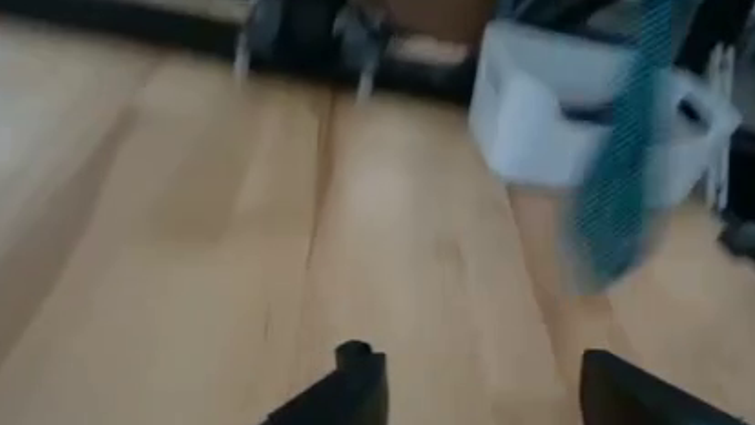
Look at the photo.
Say whether the white bin at pixel (544, 157) is less than 0.28 meters from the pincer tips. (Y/N)
N.
